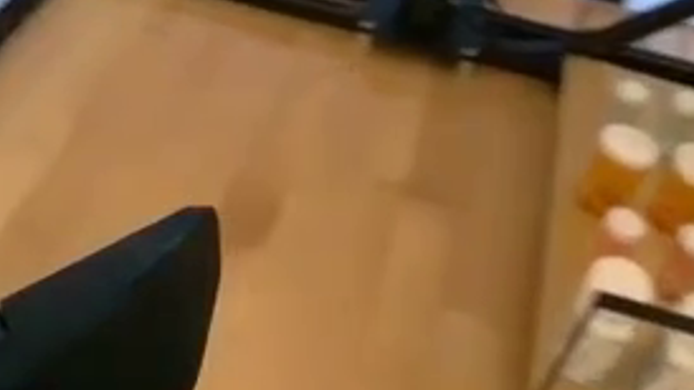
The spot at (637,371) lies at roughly 54.7 centimetres from the camera.
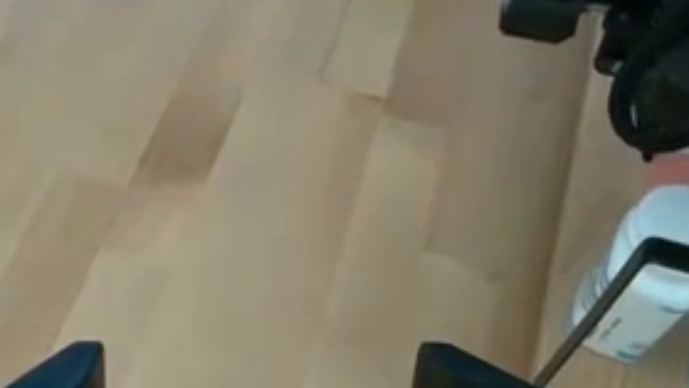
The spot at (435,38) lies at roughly 61.1 centimetres from the camera.
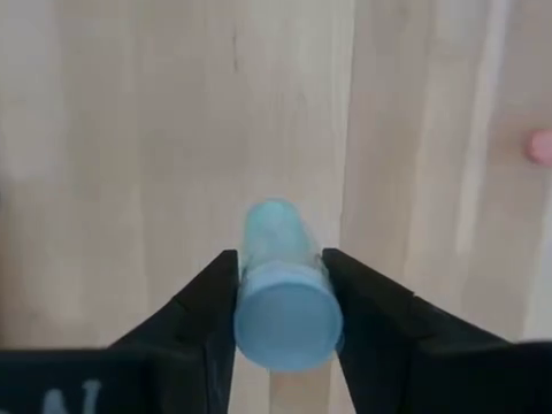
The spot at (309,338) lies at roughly 8.5 centimetres from the camera.
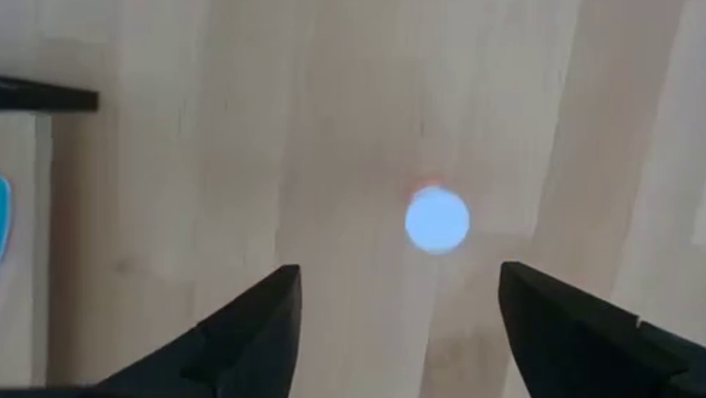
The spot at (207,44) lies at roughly 25.1 centimetres from the camera.
